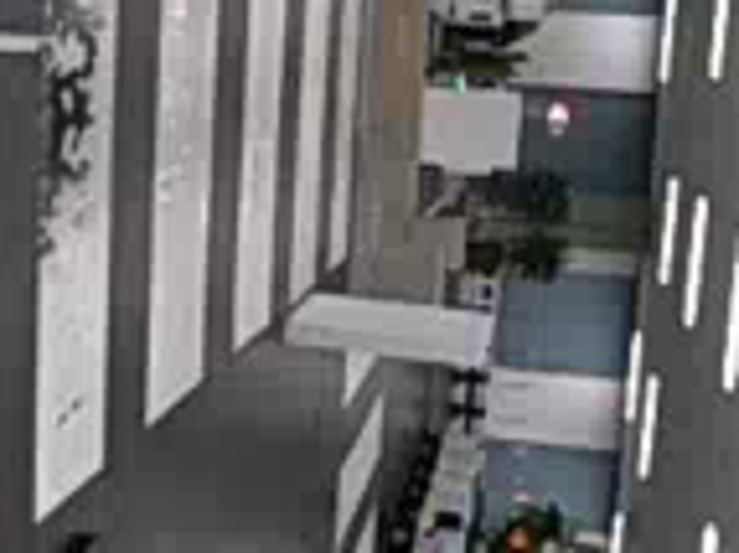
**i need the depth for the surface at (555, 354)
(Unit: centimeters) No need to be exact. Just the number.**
1476

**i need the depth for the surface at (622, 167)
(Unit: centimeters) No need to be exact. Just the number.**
1419

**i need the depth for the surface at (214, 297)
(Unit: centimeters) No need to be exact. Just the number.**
383

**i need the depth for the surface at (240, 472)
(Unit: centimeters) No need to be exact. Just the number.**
447

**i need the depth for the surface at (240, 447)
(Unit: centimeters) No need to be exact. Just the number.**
443

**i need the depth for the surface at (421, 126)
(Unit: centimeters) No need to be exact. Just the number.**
810

